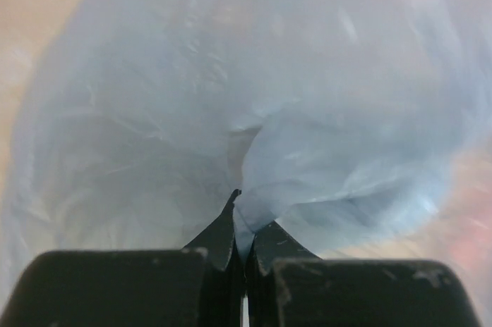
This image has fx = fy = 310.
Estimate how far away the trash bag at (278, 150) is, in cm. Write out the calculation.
True span ≈ 22.7 cm
Endpoints: (12, 150), (466, 150)
Span in the image = 466 - 12 = 454 px
Distance from the camera = focal length × true span / span in the image = 310 × 22.7 / 454 = 15.5 cm
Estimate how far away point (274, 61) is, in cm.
13.9
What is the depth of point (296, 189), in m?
0.15
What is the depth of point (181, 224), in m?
0.16
